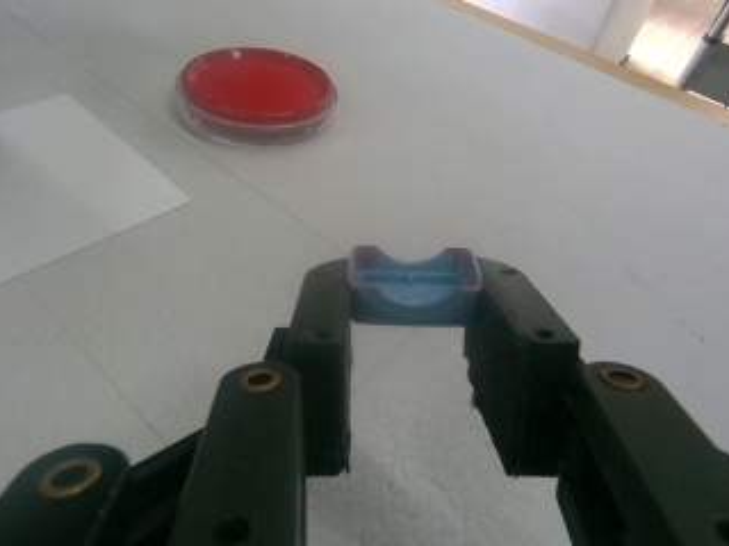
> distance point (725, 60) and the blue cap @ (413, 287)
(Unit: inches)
67.2 inches
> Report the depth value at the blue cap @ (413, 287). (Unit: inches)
3.3 inches
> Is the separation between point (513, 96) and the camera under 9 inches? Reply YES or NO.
NO
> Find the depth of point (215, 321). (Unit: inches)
6.4 inches
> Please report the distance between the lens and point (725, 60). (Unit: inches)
53.1 inches
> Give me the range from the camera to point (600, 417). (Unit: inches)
2.2 inches
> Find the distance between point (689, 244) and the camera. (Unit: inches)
9.2 inches
